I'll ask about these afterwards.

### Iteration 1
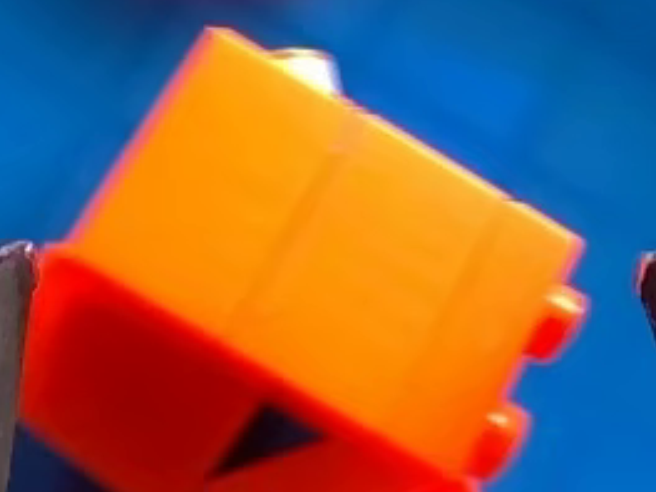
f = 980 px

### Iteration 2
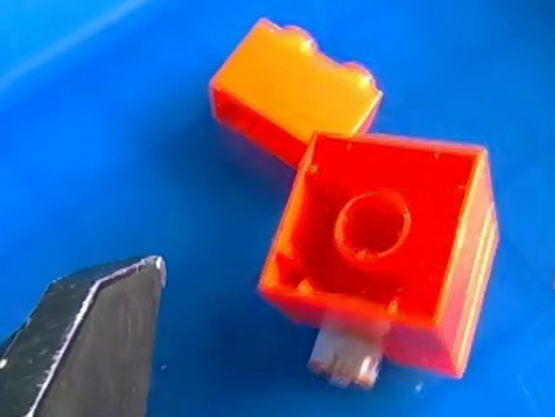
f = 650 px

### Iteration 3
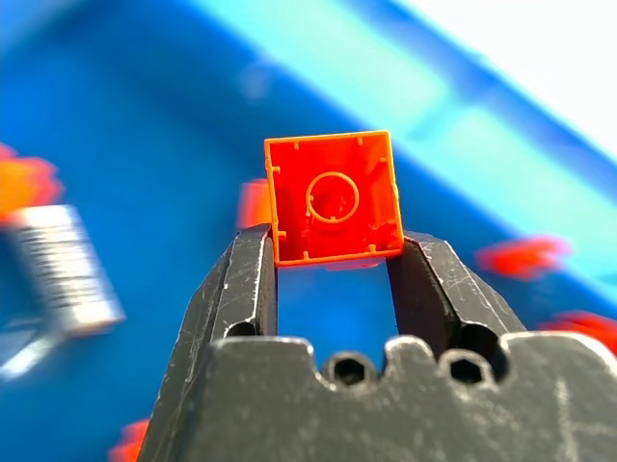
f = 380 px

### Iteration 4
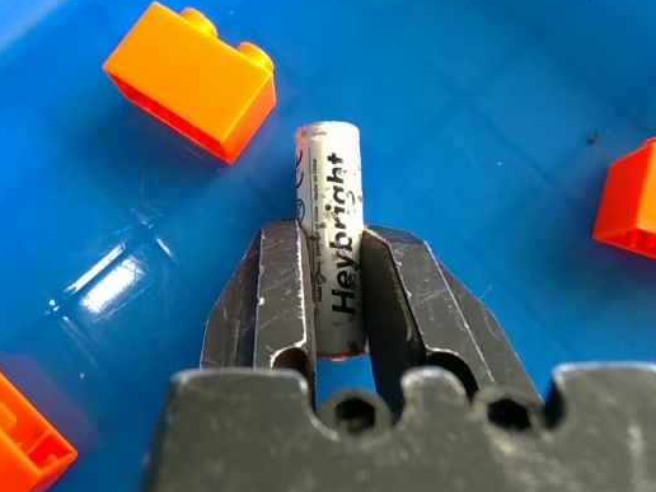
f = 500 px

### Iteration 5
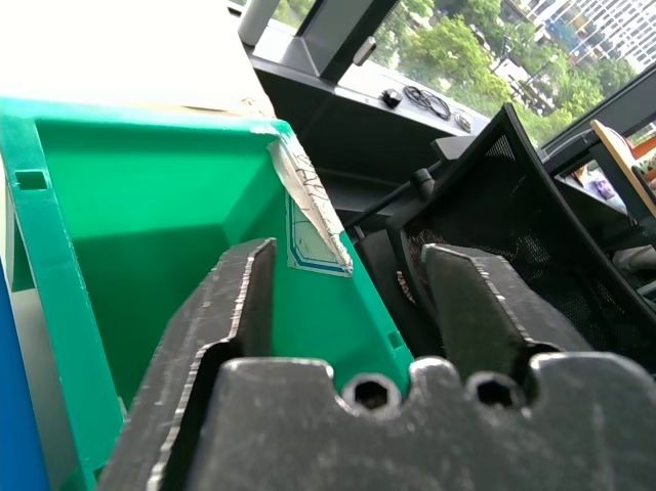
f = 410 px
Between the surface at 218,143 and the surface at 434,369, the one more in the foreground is the surface at 434,369.
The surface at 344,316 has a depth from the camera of 22.9 centimeters.
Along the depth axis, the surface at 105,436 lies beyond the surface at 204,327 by 4.9 centimeters.
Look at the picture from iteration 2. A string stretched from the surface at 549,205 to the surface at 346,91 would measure 5.6 centimeters.
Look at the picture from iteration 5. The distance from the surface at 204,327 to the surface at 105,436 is 7.7 centimeters.
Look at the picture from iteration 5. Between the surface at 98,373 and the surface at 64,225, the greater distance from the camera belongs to the surface at 64,225.
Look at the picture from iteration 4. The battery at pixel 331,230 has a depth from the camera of 9.9 centimeters.
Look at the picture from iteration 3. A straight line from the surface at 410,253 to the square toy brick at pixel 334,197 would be 2.6 centimeters long.
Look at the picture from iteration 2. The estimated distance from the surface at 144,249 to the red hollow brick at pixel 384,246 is 5.8 centimeters.
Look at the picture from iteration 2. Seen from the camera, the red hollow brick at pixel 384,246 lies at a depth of 12.2 centimeters.
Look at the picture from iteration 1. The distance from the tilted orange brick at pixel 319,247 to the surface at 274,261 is 0.5 centimeters.
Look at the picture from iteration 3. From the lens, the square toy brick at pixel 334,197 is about 10.1 centimeters away.
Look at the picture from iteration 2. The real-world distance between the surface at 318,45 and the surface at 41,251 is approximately 8.3 centimeters.
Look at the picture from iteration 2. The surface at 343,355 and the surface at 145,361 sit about 3.7 centimeters from each other.
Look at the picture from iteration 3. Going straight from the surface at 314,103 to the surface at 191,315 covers 13.3 centimeters.
